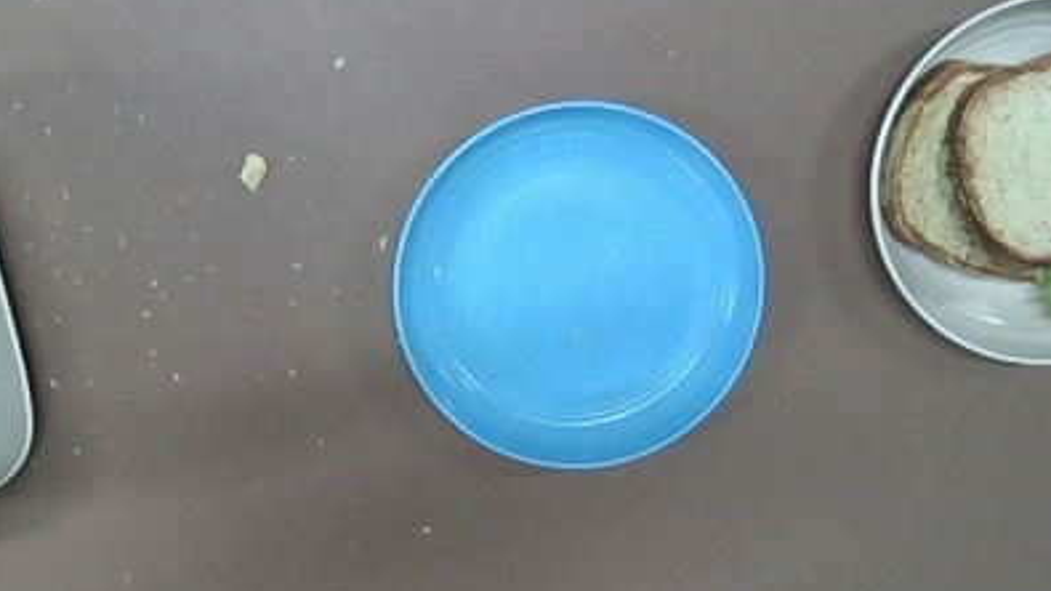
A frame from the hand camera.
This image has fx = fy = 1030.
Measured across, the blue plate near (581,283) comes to 19.8 centimeters.
